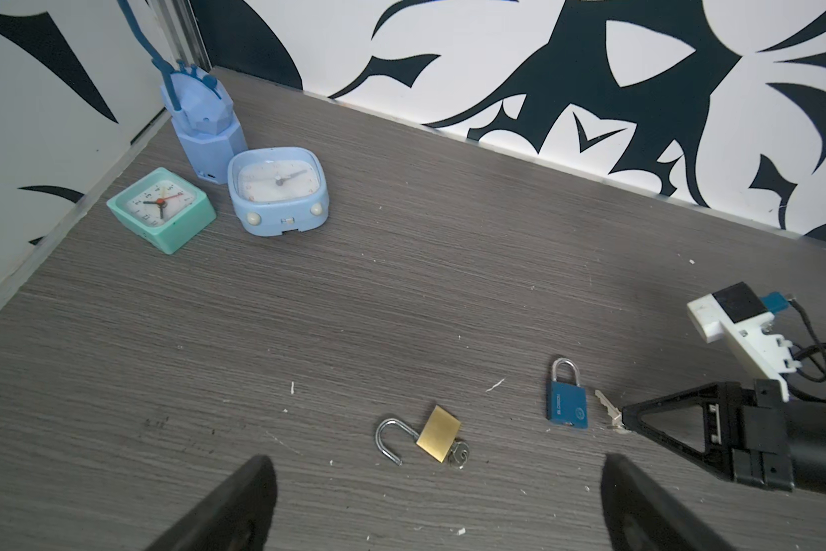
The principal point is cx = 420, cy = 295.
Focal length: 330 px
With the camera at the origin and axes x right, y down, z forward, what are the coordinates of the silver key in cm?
(17.8, 11.6, 33.9)
